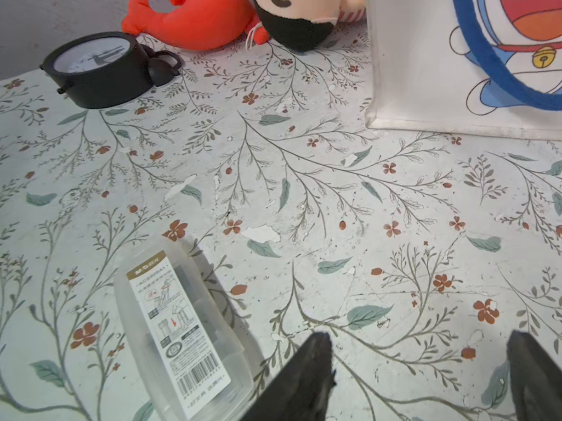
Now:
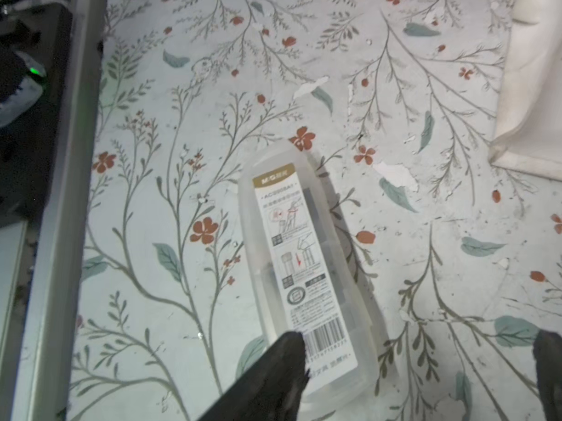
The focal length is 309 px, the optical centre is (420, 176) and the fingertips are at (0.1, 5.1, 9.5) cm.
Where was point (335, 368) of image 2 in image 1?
[212, 390]
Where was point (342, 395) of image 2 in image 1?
[222, 409]
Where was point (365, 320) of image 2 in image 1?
[238, 348]
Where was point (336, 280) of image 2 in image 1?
[208, 326]
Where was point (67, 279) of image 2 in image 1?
out of view
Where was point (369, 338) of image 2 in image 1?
[242, 359]
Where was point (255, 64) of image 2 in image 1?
[125, 182]
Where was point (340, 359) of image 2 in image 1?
[216, 382]
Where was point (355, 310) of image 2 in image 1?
[228, 343]
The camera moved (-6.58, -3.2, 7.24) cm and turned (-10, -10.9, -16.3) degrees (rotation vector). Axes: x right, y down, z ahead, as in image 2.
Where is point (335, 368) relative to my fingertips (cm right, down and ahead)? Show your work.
Match in image 1: (212, 390)
Lens distortion: small
With the camera's turn undone = (212, 390) rotated by (10, 10.9, 16.3) degrees = (266, 256)
Parallax in y = 256 − 368 = -112 px
Pixels from centre = 256 − 176 = 80 px
Depth = (focal length × move down − pixels from centre × move ahead) ÷ parallax = (309 × (-3.2) − 80 × 7.24) ÷ (-112) = (-988.8 − 579.2) ÷ (-112) = -1568 ÷ (-112) = 14.0 cm
Right of the camera ≈ -3.8 cm
Down from the camera ≈ 8.1 cm
From the fingertips = (right, down, depth) − fingertips = (-3.8, 8.1, 14.0) − (0.1, 5.1, 9.5) = (-3.9, 3.0, 4.5) cm
Between the fingers? no
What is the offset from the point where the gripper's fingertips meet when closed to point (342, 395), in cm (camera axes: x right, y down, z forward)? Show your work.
Match in image 1: (222, 409)
Lens distortion: small
With the camera's turn undone = (222, 409) rotated by (10, 10.9, 16.3) degrees = (270, 273)
Parallax in y = 273 − 395 = -122 px
Pixels from centre = 273 − 176 = 97 px
Depth = (focal length × move down − pixels from centre × move ahead) ÷ parallax = (309 × (-3.2) − 97 × 7.24) ÷ (-122) = (-988.8 − 702.28) ÷ (-122) = -1691.08 ÷ (-122) = 13.9 cm
Right of the camera ≈ -3.5 cm
Down from the camera ≈ 9.3 cm
From the fingertips = (right, down, depth) − fingertips = (-3.5, 9.3, 13.9) − (0.1, 5.1, 9.5) = (-3.6, 4.2, 4.4) cm
Between the fingers? no
